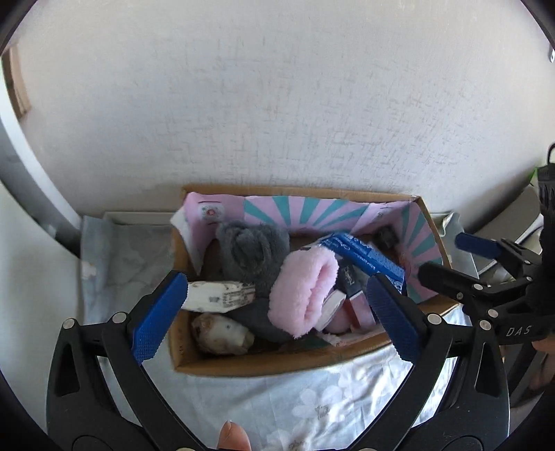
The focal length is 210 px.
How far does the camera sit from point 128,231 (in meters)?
0.260

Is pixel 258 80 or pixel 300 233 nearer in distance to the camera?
pixel 258 80

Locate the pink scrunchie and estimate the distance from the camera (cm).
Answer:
(305, 295), 16.5 cm

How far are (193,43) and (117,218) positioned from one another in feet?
0.834

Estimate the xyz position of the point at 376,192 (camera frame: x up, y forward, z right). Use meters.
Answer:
(0.035, 0.263, 0.131)

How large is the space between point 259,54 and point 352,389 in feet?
1.225

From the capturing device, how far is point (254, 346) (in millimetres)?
194

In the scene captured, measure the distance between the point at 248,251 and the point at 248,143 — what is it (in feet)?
0.332

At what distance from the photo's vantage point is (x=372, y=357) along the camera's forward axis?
0.241m

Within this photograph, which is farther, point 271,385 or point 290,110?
point 271,385

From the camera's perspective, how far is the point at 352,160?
0.212 m

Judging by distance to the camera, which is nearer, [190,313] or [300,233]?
[190,313]

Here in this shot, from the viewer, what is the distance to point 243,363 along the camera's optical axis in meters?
0.151

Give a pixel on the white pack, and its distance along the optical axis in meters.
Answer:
[218, 296], 0.160 meters

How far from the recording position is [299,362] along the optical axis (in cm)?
14.6

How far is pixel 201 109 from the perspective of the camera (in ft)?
0.478

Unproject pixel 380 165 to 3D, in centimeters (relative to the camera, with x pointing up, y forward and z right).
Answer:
(6.1, 22.1, 11.8)

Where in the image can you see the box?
(263, 367)

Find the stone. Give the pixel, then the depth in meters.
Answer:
(222, 334), 0.172 meters

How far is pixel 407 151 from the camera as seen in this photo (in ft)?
0.672

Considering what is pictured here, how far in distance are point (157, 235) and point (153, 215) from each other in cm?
3.3
